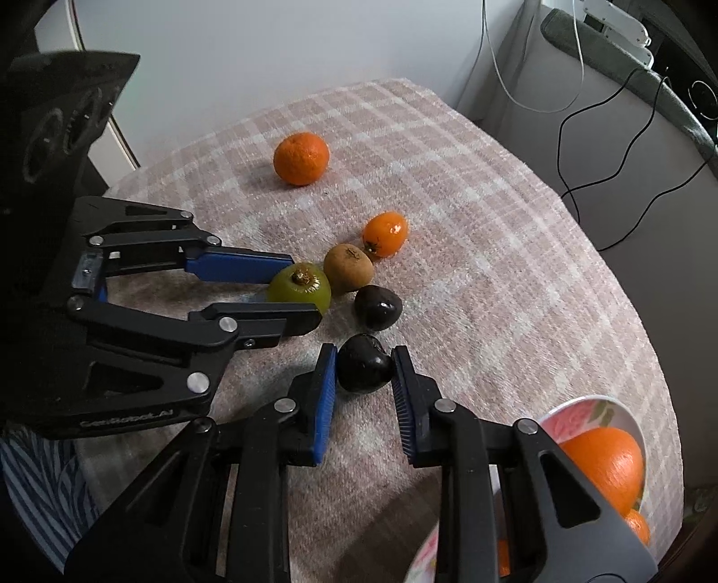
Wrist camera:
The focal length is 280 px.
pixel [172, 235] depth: 4 inches
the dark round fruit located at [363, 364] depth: 4 inches
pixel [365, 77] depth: 11 inches
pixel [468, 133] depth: 9 inches
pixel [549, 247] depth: 7 inches
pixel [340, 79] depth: 11 inches
